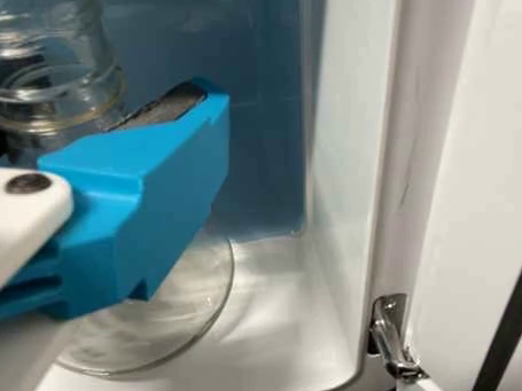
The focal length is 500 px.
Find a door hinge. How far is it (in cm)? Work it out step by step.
Pixel: (388, 313)
Opposite edges: (383, 296), (405, 380)
Apparent size = √((405 - 383)² + (380 - 296)²) = 87 px
True size ≈ 2.8 cm
Depth = focal length · true size / apparent size = 500 · 2.8 / 87 = 16.1 cm
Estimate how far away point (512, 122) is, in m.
0.101
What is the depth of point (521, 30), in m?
0.092
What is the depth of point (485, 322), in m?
0.130
